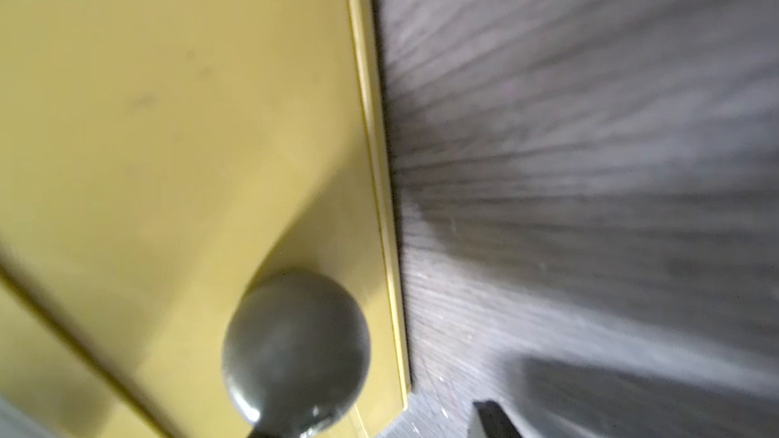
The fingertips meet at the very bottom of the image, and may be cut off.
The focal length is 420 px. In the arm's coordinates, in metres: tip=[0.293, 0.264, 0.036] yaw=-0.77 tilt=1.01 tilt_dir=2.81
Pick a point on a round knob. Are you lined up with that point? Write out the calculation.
Round knob: pixel (295, 360)
Where the gripper would land, going straight down: (468, 361)
Error right in the picture: about -0.012 m
Error up in the picture: about 0.027 m
Picture right, in the arm's axes = (cos(yaw), sin(yaw)) = (cos(-0.77), sin(-0.77)) = (0.718, -0.696)
Picture up, in the arm's axes = (-sin(yaw), cos(yaw)) = (0.696, 0.718)
Move = error right * picture right + error up * picture up = -0.012 * (0.718, -0.696) + 0.027 * (0.696, 0.718) = (0.010, 0.028) m
Goal = tip + move = (0.293, 0.264) + (0.010, 0.028) = (0.303, 0.292) m
Distance to move = sqrt(0.010^2 + 0.028^2) = 0.030 m
Lined up (within 0.02 m)? 0.030 >= 0.02, so no
